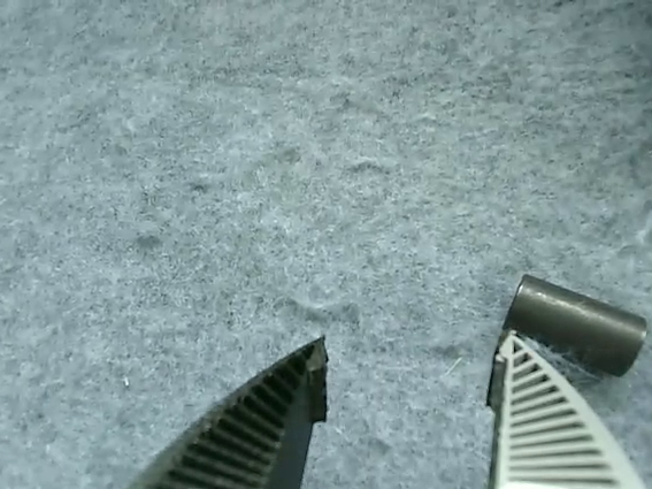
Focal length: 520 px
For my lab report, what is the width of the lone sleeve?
I'd put it at 0.018 m.

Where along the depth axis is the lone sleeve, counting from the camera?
About 0.141 m from the camera.

